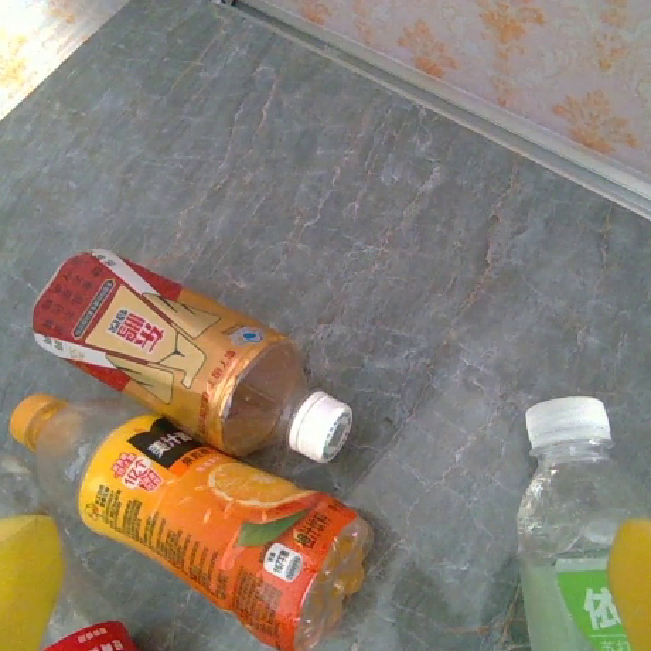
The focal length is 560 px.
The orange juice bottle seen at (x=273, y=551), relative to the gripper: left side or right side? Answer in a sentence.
In this image, the orange juice bottle seen at (x=273, y=551) sits on the gripper's left.
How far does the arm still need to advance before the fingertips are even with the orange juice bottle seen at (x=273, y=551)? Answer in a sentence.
Measured along the approach axis, the fingertips are short of the orange juice bottle seen at (x=273, y=551) by 8.7 centimeters.
